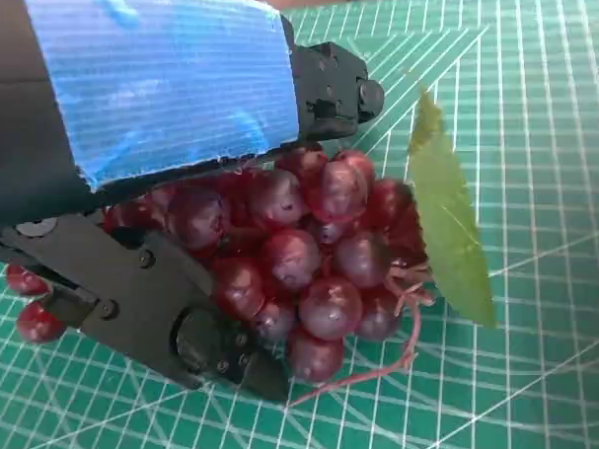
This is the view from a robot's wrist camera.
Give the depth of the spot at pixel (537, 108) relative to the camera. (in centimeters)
17 cm, roughly.
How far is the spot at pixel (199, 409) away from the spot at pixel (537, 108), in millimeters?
Somewhere around 184 mm.
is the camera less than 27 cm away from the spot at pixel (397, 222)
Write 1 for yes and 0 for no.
1
